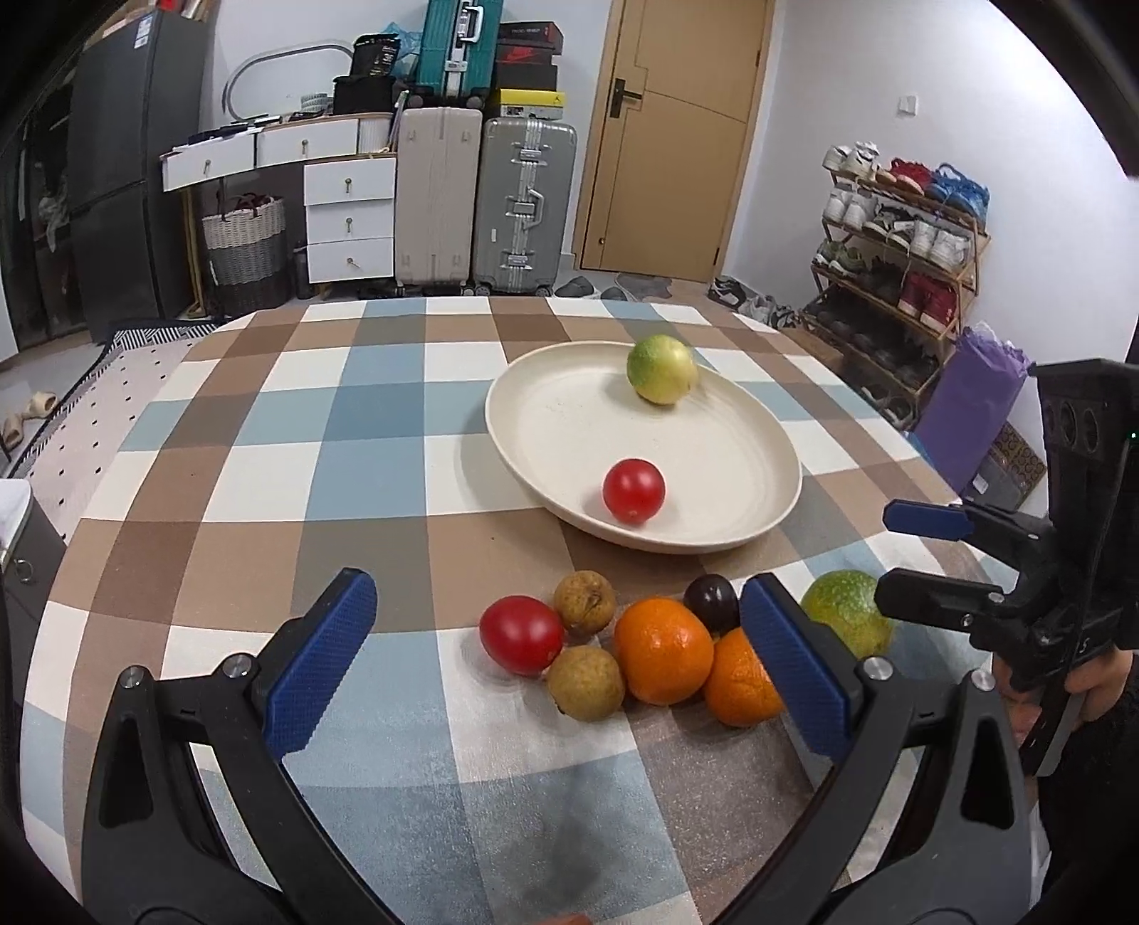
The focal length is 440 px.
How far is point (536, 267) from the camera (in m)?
2.020
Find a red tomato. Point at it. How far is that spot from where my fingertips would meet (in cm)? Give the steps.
Where the fingertips would meet: pixel (556, 560), depth ~ 13.1 cm
Red tomato: pixel (634, 483), depth ~ 22.8 cm
Forward = object depth - fingertip depth = 22.8 - 13.1 = 9.7 cm
Right of the fingertips ~ 4.1 cm
Down from the fingertips ~ -1.5 cm
Straight-line distance = sqrt(forward**2 + right**2 + down**2) = sqrt(9.7**2 + 4.1**2 + (-1.5)**2) = 10.6 cm
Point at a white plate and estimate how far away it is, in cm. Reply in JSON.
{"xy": [567, 415], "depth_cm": 31.7}
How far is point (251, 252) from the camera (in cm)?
154.9
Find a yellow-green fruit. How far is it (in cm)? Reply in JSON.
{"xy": [840, 598], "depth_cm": 16.1}
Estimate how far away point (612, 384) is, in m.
0.357
